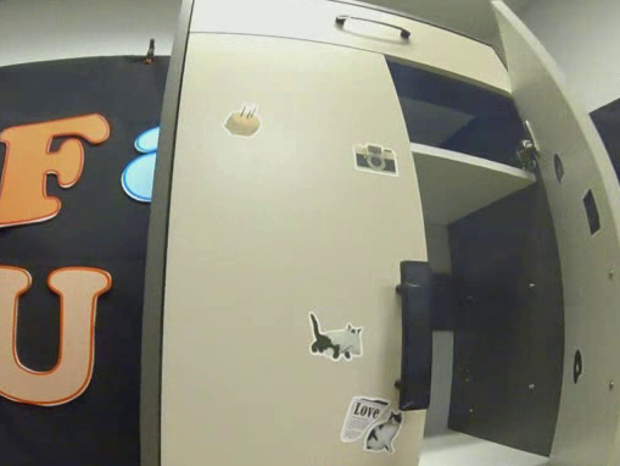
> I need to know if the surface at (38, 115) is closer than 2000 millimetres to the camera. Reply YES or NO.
YES.
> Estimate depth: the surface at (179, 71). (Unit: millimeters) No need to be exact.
404 millimetres.
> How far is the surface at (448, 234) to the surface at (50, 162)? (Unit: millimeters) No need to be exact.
865 millimetres.
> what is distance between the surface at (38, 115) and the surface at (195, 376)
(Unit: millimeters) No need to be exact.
889 millimetres.
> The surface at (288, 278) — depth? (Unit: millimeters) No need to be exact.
343 millimetres.
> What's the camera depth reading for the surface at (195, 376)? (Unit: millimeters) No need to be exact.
295 millimetres.
